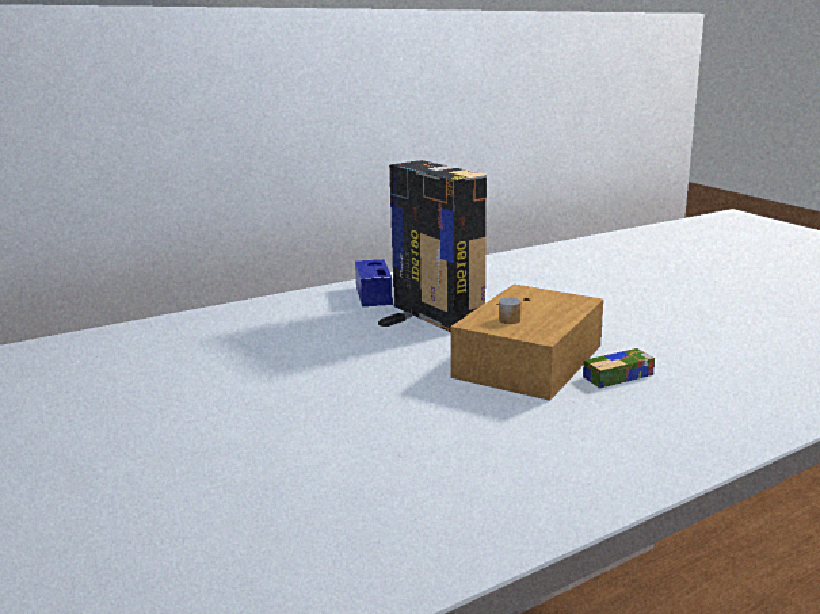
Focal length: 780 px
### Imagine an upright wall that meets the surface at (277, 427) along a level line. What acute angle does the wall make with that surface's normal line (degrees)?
approx. 0 deg

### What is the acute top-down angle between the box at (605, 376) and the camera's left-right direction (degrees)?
approx. 22 deg

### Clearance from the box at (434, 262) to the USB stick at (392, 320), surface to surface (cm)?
approx. 0.6 cm

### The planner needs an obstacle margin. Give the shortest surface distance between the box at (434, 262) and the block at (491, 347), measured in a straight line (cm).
approx. 3.7 cm

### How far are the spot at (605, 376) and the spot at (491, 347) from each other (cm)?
approx. 12.5 cm

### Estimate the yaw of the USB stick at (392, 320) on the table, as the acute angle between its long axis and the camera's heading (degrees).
approx. 49 deg

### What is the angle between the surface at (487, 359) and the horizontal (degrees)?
approx. 90 deg

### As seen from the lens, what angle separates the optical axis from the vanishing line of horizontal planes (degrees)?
approx. 21 deg

